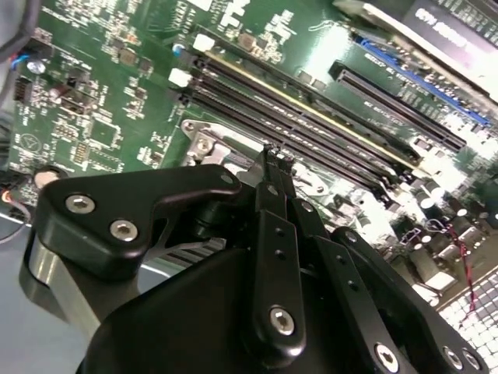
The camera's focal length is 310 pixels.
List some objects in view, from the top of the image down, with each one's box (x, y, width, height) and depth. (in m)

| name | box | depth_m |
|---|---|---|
| green motherboard | [9, 0, 489, 206] | 0.172 |
| black expansion slot | [198, 26, 224, 138] | 0.166 |
| black expansion slot | [329, 62, 137, 90] | 0.167 |
| black expansion slot | [199, 76, 199, 108] | 0.185 |
| black expansion slot | [180, 90, 201, 105] | 0.170 |
| red wire | [448, 225, 28, 104] | 0.191 |
| metal mesh panel | [440, 270, 58, 104] | 0.190 |

